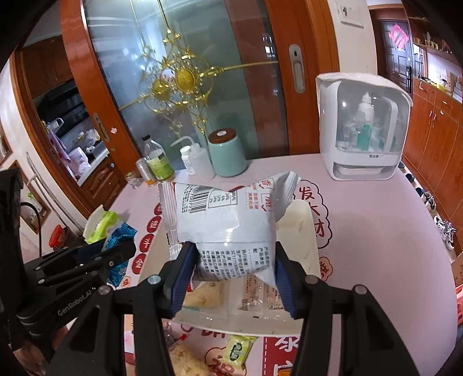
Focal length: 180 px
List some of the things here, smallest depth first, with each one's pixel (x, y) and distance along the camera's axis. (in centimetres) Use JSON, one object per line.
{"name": "white squeeze bottle", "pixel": [364, 116], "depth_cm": 31.8}
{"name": "white tray", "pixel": [296, 232], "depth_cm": 36.9}
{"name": "teal canister", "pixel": [228, 159], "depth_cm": 52.3}
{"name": "white squeeze bottle", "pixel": [198, 157], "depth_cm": 52.7}
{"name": "plastic bottle green label", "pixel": [160, 165], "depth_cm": 57.9}

